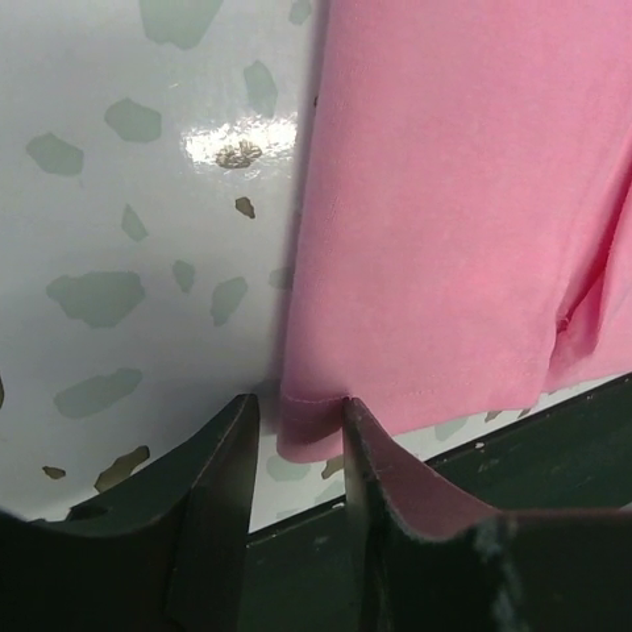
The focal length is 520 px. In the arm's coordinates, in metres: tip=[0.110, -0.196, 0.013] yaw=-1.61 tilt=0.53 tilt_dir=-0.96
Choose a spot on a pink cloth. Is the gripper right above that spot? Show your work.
Pink cloth: at (522, 223)
Where the gripper would land: (298, 404)
Error right in the picture ≈ 0.078 m
Error up in the picture ≈ 0.042 m
Picture right, in the arm's axes = (cos(yaw), sin(yaw)) = (cos(-1.61), sin(-1.61)) = (-0.039, -0.999)
Picture up, in the arm's axes = (-sin(yaw), cos(yaw)) = (0.999, -0.039)
Move = error right × picture right + error up × picture up = 0.078 × (-0.039, -0.999) + 0.042 × (0.999, -0.039) = (0.039, -0.080) m
New position = tip + move = (0.110, -0.196) + (0.039, -0.080) = (0.149, -0.276) m
Length of the move = √(0.039² + (-0.080)²) = 0.089 m
Lined up (within 0.02 m)? 0.089 ≥ 0.02, so no
